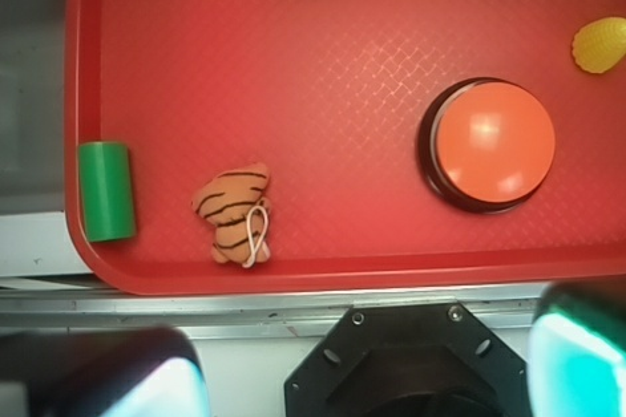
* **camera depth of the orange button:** 252 millimeters
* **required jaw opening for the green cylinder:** 30 millimeters
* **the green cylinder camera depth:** 263 millimeters
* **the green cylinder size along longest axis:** 61 millimeters
